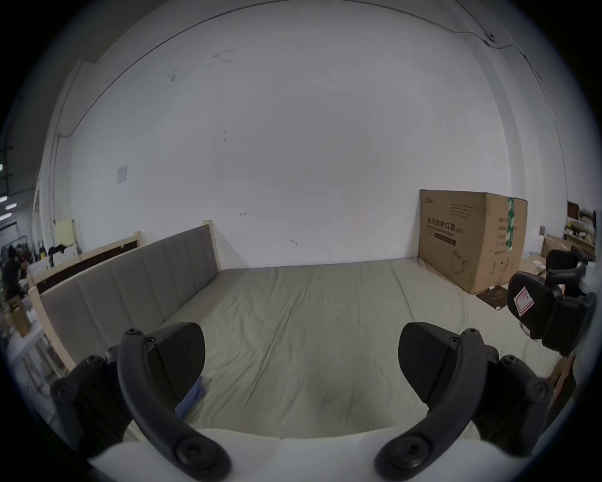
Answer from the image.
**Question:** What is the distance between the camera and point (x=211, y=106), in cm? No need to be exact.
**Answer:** 98 centimetres

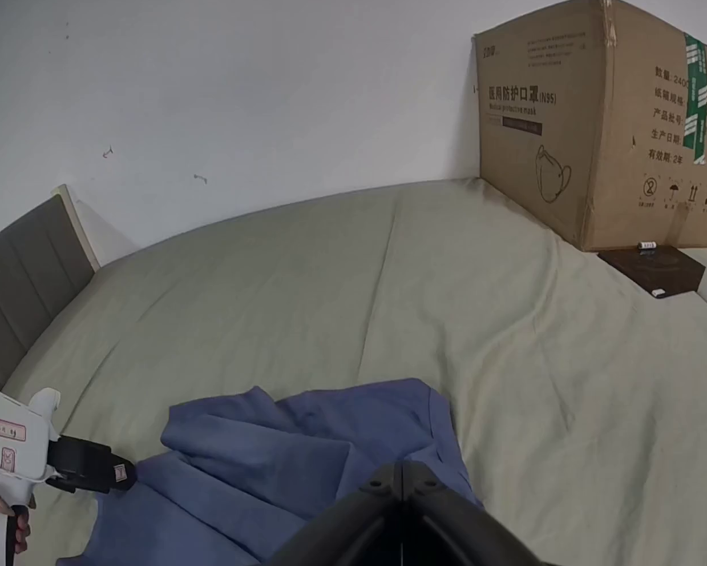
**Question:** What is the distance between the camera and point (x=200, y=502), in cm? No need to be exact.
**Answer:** 23 centimetres

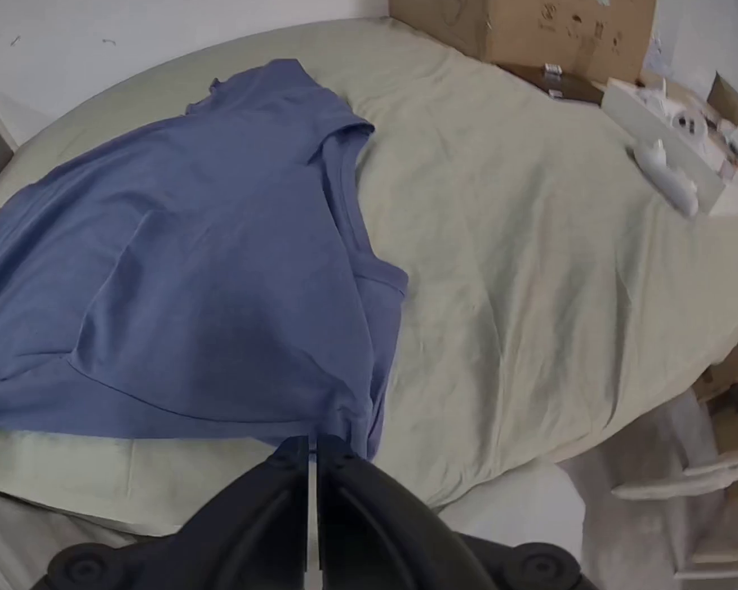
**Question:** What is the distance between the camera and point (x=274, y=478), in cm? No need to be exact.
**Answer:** 7 centimetres

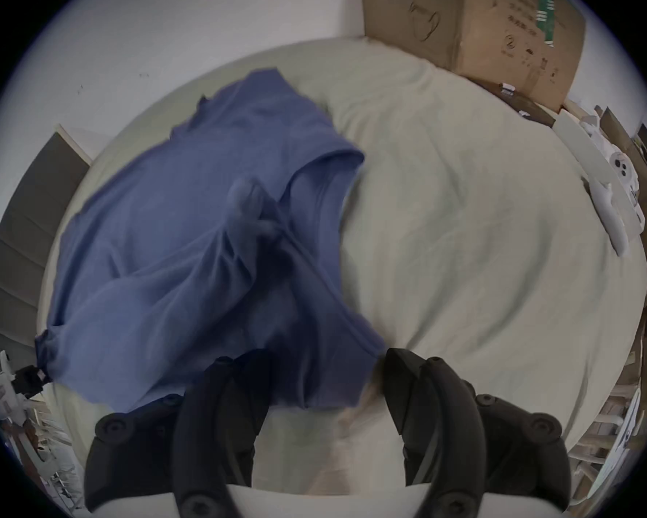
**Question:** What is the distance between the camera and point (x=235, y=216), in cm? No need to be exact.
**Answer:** 12 centimetres

